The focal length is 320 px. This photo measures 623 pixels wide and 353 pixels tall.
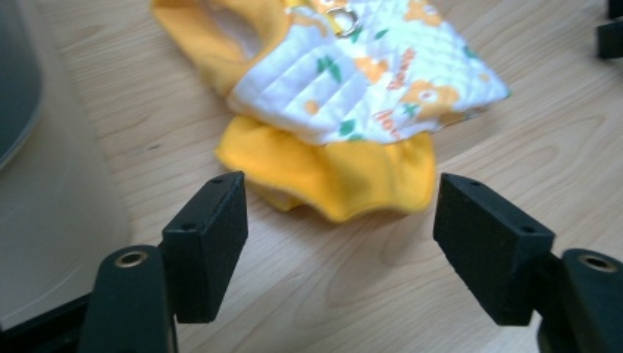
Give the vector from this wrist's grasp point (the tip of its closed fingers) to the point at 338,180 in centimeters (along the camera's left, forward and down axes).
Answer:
(-0.1, 1.6, -0.5)

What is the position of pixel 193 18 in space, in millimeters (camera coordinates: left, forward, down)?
(71, 191, -95)

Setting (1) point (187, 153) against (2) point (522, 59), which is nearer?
(1) point (187, 153)

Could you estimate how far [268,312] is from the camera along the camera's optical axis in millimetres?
123

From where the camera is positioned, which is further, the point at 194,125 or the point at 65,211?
the point at 194,125

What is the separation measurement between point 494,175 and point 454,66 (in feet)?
0.200

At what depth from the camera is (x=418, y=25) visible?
185 mm

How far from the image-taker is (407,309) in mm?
127

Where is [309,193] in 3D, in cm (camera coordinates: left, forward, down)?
(0.0, 13.1, 0.7)

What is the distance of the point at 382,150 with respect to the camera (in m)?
0.132

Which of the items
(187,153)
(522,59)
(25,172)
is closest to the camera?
(25,172)

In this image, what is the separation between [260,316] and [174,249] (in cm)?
6.9

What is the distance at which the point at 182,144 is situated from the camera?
0.162 metres

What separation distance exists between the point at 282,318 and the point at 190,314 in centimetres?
6.0

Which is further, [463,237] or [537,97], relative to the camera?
[537,97]

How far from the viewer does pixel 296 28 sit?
0.145 metres

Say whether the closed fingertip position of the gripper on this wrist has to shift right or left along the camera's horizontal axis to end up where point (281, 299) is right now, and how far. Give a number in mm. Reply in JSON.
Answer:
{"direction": "left", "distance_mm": 22}

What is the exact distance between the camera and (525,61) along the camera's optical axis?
21.9 centimetres

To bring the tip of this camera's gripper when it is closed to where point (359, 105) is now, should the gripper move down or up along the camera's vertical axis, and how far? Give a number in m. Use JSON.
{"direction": "up", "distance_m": 0.040}

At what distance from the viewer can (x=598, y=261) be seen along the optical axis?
60 millimetres

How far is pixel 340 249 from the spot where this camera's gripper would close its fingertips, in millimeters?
36

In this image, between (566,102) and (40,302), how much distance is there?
28.1 cm

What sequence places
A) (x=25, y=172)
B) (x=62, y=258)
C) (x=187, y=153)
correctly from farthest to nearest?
(x=187, y=153) > (x=62, y=258) > (x=25, y=172)

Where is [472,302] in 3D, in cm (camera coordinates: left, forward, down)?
(-6.7, 13.0, 5.2)

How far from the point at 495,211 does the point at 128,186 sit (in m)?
0.148

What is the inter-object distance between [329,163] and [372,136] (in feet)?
0.080

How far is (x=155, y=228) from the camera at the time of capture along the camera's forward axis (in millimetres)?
138
